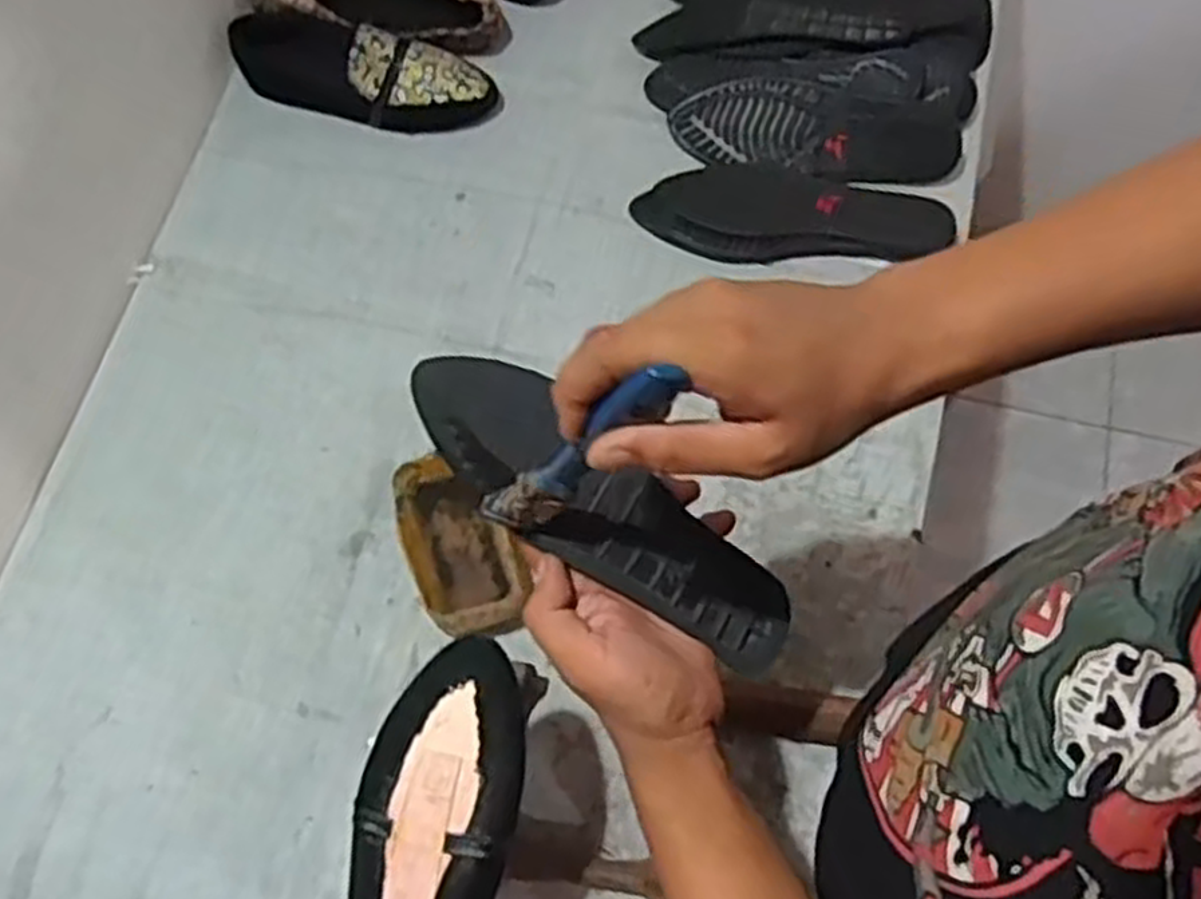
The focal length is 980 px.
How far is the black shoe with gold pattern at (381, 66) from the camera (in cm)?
88.2
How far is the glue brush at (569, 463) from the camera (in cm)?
41.5
